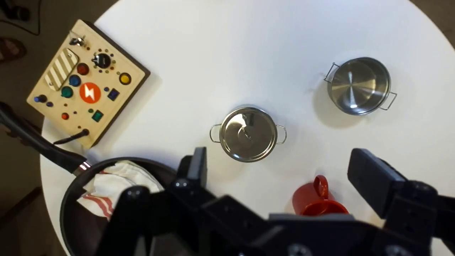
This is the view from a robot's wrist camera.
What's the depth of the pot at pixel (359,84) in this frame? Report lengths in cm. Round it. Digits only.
47

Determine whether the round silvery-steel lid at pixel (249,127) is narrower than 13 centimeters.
yes

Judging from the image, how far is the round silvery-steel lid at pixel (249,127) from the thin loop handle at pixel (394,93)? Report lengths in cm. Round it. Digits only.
28

